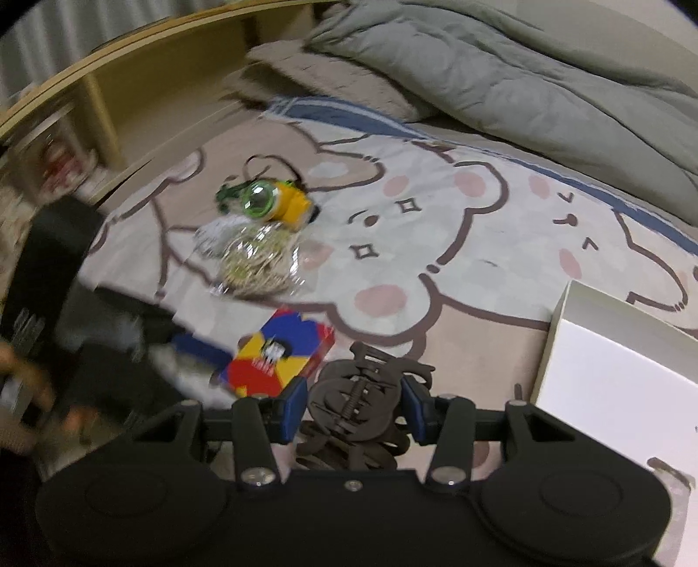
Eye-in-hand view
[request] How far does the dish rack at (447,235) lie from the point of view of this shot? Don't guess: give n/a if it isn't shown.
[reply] n/a
[request] Camera distance of the wooden shelf at (130,96)? Don't guess: give n/a if it isn't shown.
[reply] Along the camera's viewing axis, the wooden shelf at (130,96) is 606 millimeters out.
[request] Locate a white open box and estimate the distance from the camera (millimetres). Don't guess: give n/a if it isn't shown.
[reply] (611,374), 228 millimeters
[request] I'd like the distance from the camera to the grey duvet at (501,73). Don't guess: give n/a if it isn't shown.
[reply] The grey duvet at (501,73) has a depth from the camera of 498 millimeters.
